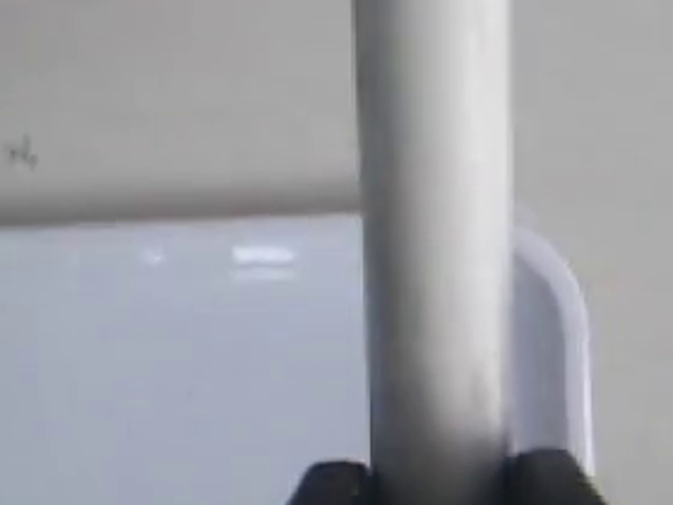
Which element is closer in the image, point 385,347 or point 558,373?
point 385,347

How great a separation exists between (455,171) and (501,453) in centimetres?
2.8

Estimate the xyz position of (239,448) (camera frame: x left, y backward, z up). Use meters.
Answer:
(0.024, -0.294, -0.048)

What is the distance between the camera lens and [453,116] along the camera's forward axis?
101 mm

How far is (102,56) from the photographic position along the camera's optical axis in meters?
0.29

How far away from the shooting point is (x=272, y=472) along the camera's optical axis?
0.29 metres

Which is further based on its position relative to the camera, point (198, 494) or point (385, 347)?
point (198, 494)

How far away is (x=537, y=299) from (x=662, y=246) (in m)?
0.04

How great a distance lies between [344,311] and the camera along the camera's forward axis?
0.960ft

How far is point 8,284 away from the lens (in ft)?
0.96

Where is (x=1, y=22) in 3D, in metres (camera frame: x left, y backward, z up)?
(0.080, -0.289, 0.055)

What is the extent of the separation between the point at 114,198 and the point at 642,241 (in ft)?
0.43

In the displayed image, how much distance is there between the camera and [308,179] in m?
0.29

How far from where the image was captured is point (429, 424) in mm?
108

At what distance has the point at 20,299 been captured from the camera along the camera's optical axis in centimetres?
29.2

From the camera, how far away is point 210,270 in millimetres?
291

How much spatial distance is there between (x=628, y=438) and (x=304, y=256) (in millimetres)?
94

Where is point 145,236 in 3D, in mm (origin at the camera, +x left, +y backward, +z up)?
(46, -290, 4)

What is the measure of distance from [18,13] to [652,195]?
0.527ft

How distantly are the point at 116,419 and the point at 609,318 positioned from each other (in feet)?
0.41
